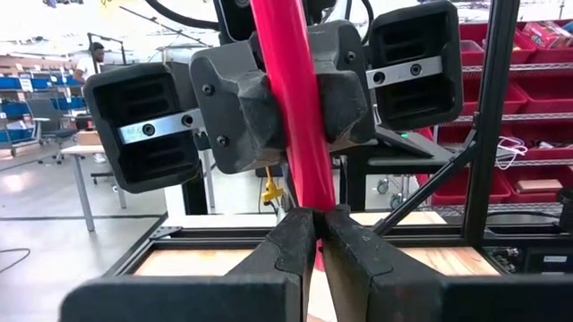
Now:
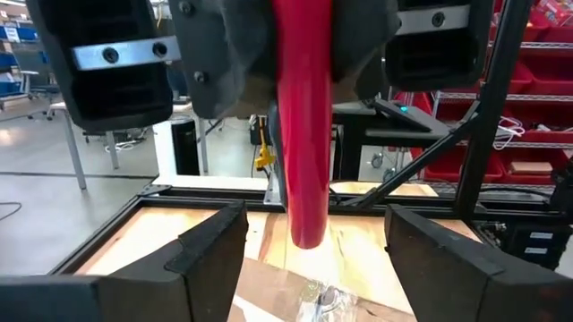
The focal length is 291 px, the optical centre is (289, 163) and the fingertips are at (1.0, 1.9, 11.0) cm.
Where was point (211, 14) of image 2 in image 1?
[228, 92]
